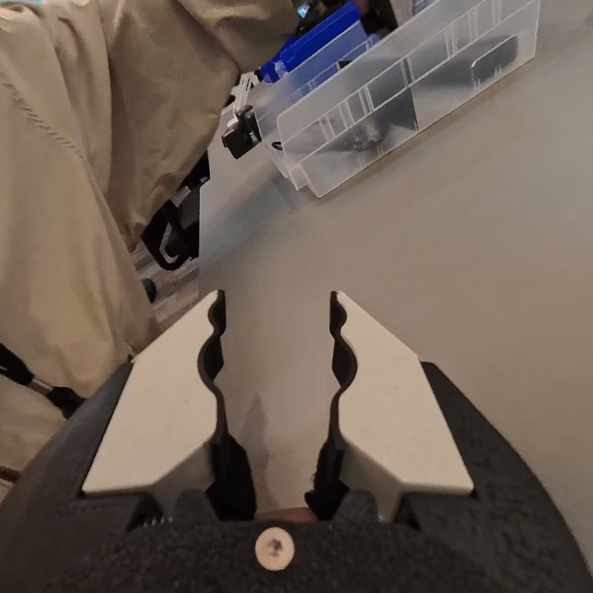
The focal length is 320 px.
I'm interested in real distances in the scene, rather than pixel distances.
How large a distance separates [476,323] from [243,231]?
34.3 cm

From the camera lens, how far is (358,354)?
0.095 meters

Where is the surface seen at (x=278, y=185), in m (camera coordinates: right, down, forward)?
(-0.030, -0.168, 0.517)

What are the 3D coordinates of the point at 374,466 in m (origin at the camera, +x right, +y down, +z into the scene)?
(0.016, 0.035, 0.063)

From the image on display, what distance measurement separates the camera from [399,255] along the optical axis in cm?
26.5

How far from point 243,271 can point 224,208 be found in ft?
0.806

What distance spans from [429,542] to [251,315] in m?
0.269

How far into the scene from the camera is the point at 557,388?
5.85 inches

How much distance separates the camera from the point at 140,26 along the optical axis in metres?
0.358

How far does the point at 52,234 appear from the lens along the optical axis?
0.289 m

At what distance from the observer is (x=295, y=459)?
182 mm

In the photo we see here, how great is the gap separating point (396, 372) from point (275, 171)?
54.2 centimetres

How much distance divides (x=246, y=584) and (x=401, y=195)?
0.332 metres

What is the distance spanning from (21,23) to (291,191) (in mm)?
317

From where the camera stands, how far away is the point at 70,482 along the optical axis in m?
0.057

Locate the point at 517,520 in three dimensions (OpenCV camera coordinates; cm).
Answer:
(3.8, 3.9, 5.5)

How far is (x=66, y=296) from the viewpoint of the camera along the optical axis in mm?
285

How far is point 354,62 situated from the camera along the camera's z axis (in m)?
0.328
